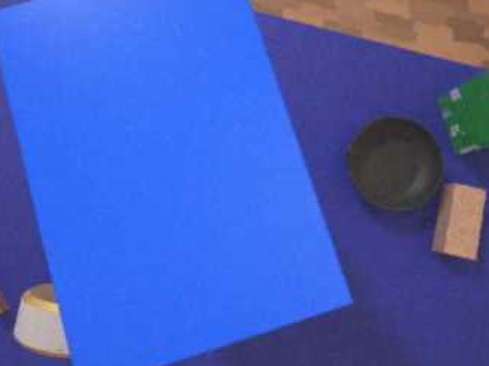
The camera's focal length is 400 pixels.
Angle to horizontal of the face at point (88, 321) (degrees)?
0 deg

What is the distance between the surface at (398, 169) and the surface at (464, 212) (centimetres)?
6.6 centimetres

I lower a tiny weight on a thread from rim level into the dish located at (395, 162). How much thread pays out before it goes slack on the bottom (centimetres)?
2.0 centimetres

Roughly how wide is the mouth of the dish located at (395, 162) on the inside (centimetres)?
8.4 centimetres

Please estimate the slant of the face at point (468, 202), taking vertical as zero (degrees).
90 deg

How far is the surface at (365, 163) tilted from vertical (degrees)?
90 deg

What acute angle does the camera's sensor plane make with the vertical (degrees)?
85 deg

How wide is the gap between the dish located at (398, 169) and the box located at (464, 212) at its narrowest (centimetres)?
1.3 centimetres

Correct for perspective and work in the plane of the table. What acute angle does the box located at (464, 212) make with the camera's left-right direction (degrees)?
77 deg

